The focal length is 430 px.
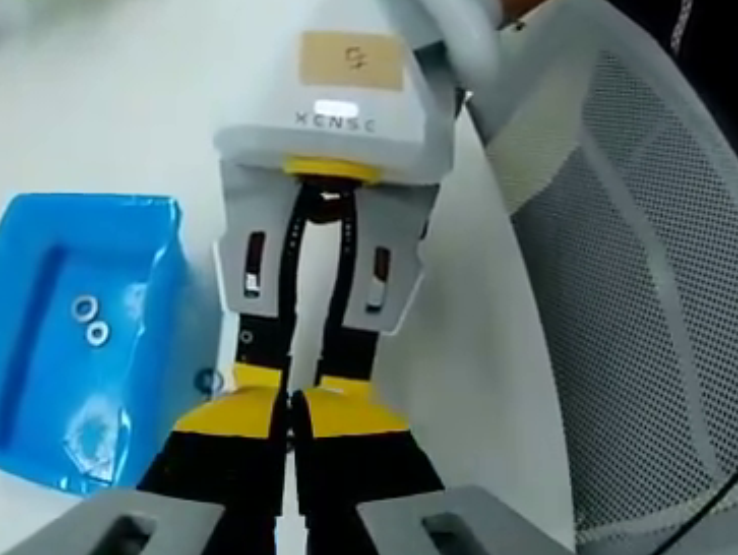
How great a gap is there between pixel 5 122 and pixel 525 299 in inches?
19.68

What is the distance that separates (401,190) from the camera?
0.160m

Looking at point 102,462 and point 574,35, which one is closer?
point 102,462

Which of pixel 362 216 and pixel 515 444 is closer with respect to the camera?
pixel 362 216

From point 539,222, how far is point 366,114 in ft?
1.014

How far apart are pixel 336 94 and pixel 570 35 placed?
1.030 feet

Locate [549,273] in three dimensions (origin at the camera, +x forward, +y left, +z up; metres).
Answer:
(0.344, -0.154, -0.002)

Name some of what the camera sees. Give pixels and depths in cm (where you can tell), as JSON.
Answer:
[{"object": "mesh chair", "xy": [665, 318]}, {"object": "container", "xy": [5, 395], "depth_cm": 18.4}]

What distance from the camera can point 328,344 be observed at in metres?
0.174

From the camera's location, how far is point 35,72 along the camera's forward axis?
345mm

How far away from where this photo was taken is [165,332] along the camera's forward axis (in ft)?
0.717

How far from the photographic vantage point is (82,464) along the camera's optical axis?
18.1 cm

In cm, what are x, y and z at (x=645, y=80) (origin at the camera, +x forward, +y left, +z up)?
(24.9, -21.6, 12.9)

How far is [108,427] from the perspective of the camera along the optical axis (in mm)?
196

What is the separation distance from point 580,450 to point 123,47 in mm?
595

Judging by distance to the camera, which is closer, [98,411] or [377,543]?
[377,543]

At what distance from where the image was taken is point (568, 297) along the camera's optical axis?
321 mm

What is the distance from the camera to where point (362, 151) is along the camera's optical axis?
9.9 centimetres
